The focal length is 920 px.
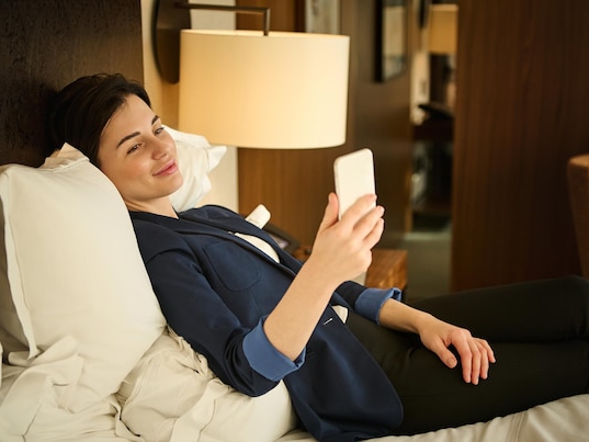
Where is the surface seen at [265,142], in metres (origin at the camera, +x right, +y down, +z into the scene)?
(-0.07, -0.19, 2.24)

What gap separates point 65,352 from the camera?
1369 millimetres

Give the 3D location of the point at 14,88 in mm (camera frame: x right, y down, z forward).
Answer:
(-478, -227, 1579)

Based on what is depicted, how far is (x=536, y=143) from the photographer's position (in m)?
3.67

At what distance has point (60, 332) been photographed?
1.37m

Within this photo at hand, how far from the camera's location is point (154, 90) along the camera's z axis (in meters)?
2.32

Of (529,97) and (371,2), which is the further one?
(371,2)

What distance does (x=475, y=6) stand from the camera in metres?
3.66

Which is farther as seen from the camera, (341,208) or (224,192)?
(224,192)

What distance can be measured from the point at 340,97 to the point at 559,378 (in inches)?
36.5

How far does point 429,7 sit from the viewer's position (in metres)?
5.87

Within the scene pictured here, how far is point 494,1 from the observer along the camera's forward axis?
3631 mm

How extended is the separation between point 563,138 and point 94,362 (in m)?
2.68

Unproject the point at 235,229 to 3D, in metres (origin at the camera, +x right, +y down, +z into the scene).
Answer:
(-0.12, 0.02, 1.85)

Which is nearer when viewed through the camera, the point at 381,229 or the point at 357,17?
the point at 381,229

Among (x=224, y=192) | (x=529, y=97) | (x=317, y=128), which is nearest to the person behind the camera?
(x=317, y=128)

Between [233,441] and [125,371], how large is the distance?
7.9 inches

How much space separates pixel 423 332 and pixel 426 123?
3.81m

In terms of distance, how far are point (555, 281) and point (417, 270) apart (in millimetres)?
2804

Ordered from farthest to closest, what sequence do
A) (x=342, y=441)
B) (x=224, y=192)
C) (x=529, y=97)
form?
(x=529, y=97) → (x=224, y=192) → (x=342, y=441)

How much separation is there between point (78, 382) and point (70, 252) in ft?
0.66

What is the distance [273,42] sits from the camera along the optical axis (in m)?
2.16

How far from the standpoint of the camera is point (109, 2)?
1.92 m
